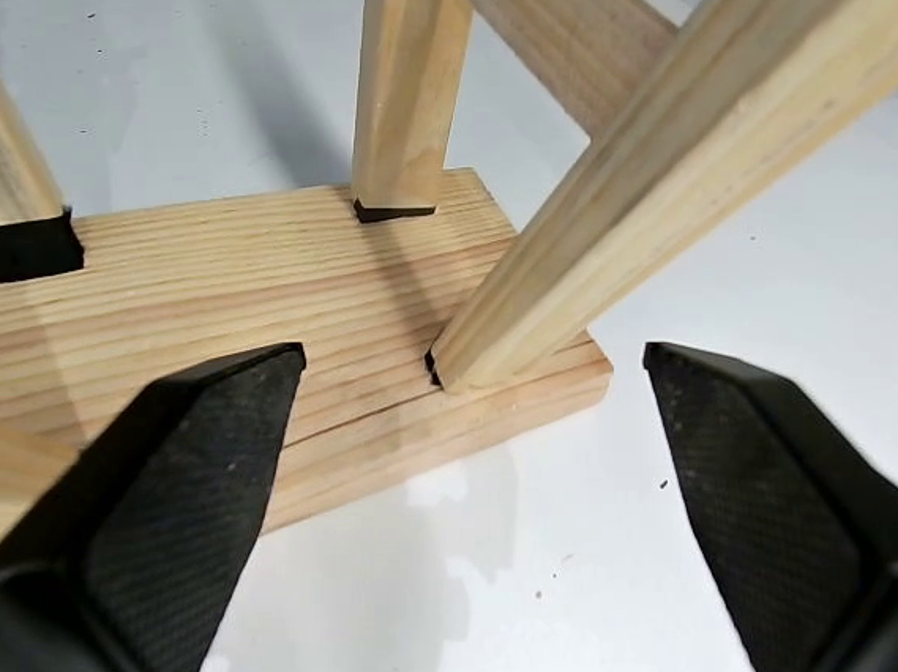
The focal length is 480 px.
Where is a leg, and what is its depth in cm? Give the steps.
Pixel: (417, 18)
Endpoints: (359, 69), (460, 76)
Size in the image = sqrt((460 - 359)**2 + (76 - 69)**2) = 101 px
Real size ~ 3.7 cm
Depth = focal length * real size / size in the image = 480 * 3.7 / 101 = 17.6 cm
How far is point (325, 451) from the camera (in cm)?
14.7
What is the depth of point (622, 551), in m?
0.162
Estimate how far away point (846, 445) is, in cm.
6.0
